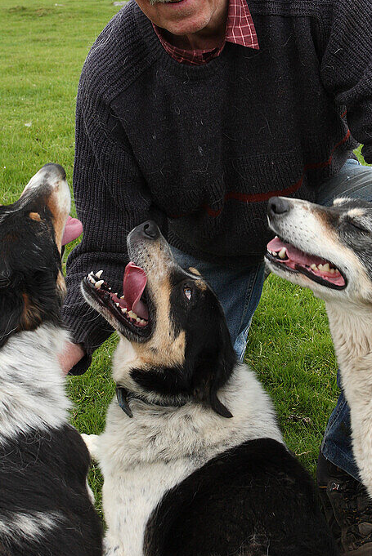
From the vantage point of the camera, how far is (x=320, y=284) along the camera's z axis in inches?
117

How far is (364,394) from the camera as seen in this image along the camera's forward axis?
3.04 meters

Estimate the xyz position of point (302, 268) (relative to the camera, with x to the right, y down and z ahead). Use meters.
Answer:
(0.55, -0.05, 3.03)

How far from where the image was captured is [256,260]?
4249 millimetres

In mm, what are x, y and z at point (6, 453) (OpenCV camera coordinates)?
(-661, 647, 2530)

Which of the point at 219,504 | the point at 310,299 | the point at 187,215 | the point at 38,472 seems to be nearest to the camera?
the point at 38,472

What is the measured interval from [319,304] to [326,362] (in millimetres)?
736

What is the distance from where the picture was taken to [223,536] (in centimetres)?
302

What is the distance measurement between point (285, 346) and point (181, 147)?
6.79 ft

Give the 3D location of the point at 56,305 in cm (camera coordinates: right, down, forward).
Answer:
(-55, 12, 285)

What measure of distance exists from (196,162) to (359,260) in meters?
1.08

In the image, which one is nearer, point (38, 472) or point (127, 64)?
point (38, 472)

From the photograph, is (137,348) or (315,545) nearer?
(315,545)

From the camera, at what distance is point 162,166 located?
356 centimetres

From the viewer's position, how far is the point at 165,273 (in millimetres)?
3542

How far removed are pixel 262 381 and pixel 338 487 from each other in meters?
1.05

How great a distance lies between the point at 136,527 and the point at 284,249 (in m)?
1.55

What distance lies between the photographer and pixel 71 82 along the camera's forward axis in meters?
14.2

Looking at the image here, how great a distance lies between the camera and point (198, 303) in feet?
11.4

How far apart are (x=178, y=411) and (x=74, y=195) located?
4.61 ft

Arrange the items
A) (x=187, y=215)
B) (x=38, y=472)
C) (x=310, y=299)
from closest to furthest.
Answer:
(x=38, y=472), (x=187, y=215), (x=310, y=299)

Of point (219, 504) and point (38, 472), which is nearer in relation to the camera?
point (38, 472)

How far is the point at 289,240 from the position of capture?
301 centimetres
